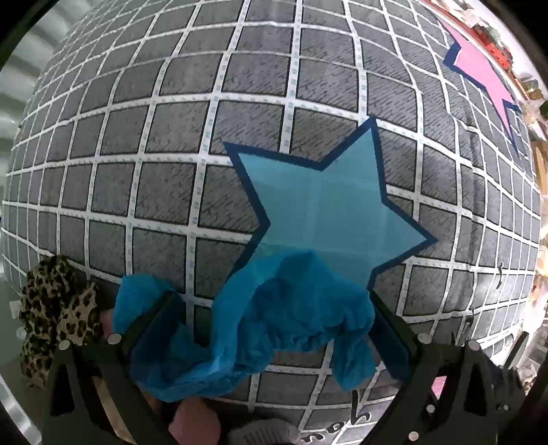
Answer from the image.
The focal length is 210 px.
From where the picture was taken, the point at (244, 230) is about 10.5 cm away.
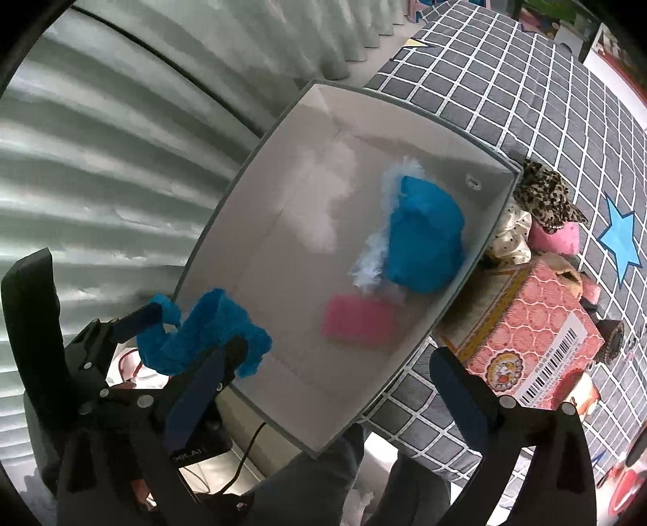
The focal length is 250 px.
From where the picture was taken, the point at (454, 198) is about 22.8 cm away.
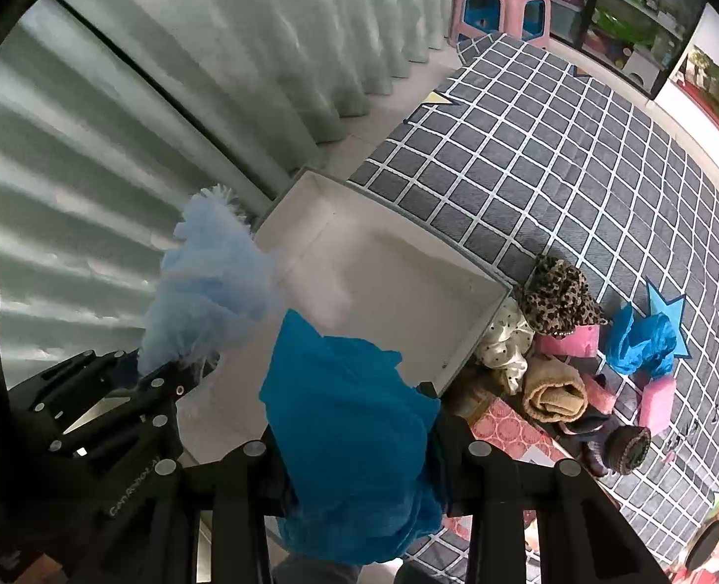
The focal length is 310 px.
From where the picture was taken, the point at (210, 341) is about 11.6 cm away.
